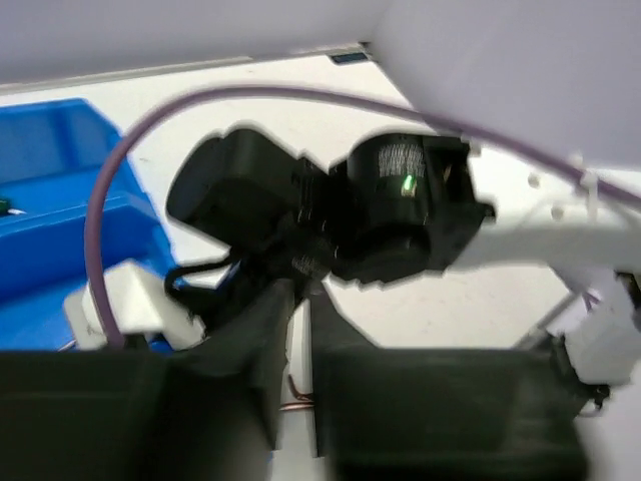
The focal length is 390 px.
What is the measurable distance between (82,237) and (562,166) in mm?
439

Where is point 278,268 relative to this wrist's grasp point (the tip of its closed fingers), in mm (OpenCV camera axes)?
(-16, -2, 101)

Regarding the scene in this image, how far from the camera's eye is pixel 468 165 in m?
0.219

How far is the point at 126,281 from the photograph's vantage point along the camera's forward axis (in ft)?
0.738

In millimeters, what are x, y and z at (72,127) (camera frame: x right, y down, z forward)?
(-295, -143, 477)

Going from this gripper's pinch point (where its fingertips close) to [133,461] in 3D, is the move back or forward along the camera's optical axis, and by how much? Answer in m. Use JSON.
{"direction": "back", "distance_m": 0.114}

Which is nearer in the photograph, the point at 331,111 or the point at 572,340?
the point at 572,340

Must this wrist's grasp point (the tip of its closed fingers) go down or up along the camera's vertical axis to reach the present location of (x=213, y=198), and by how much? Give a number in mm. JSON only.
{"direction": "up", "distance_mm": 40}

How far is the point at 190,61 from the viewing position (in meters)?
0.740

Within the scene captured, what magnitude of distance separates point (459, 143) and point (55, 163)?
1.670 feet

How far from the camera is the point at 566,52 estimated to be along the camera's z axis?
673 millimetres

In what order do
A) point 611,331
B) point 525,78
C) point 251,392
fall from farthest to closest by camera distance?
point 525,78, point 611,331, point 251,392

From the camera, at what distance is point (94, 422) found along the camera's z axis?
31mm

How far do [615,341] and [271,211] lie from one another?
40.9 centimetres

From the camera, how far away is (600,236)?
0.224 m

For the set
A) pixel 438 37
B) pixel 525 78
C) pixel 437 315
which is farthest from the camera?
pixel 438 37

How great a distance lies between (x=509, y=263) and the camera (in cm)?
23.9

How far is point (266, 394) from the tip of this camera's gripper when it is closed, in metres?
0.058

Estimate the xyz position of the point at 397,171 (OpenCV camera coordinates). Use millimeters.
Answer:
(46, -39, 214)

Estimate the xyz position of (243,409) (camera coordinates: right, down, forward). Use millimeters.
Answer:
(-12, 29, 69)

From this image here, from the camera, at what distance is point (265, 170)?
0.672ft

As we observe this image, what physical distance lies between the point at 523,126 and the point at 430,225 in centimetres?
70.5

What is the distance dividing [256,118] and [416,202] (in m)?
0.558

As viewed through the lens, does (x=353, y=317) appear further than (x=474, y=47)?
No

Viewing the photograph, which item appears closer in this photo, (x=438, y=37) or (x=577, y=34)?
(x=577, y=34)

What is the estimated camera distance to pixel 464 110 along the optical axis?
0.852 metres

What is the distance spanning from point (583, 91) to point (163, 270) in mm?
739
